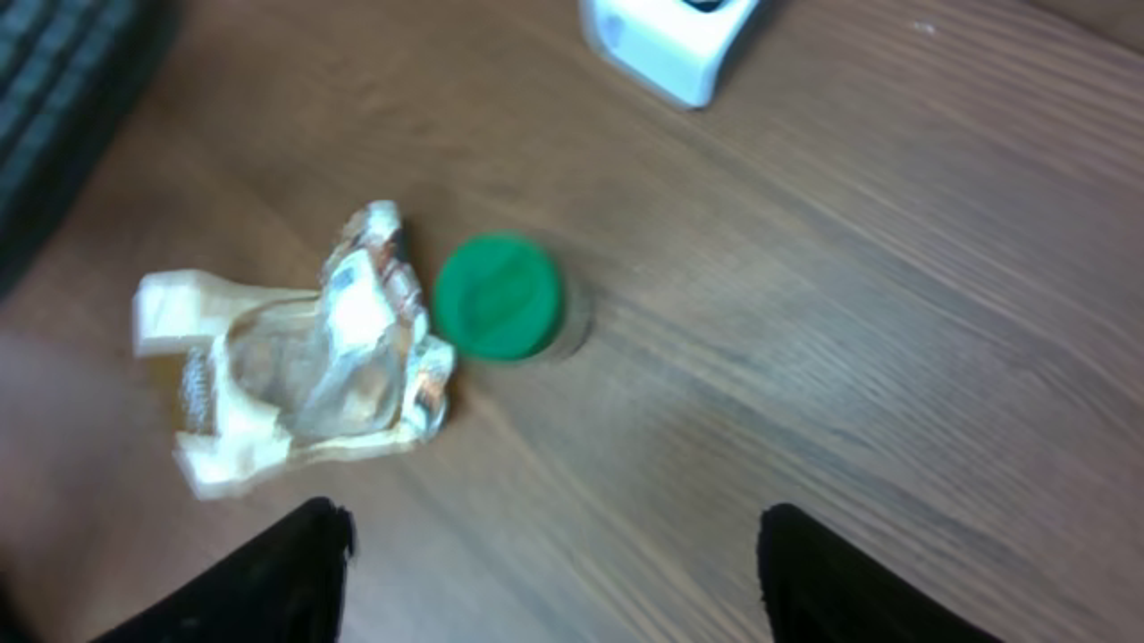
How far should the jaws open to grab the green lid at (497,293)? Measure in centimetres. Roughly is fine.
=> 7 centimetres
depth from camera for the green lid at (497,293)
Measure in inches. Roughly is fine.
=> 11 inches
